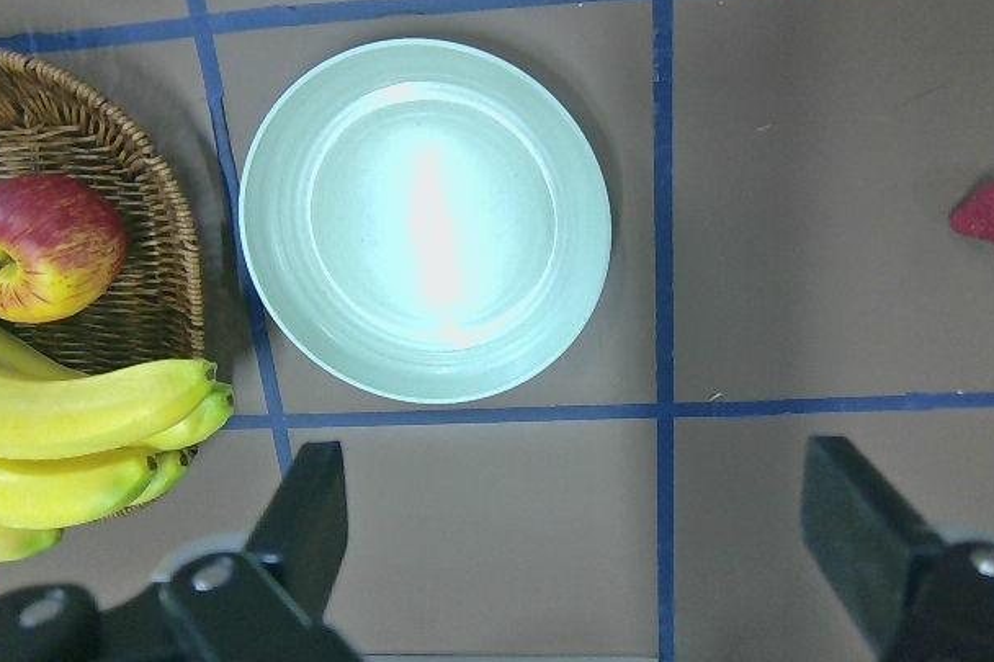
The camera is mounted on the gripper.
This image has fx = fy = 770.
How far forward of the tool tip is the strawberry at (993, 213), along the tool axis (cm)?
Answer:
23.3 centimeters
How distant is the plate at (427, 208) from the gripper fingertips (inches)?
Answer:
10.6 inches
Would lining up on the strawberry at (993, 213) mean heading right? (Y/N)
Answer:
Y
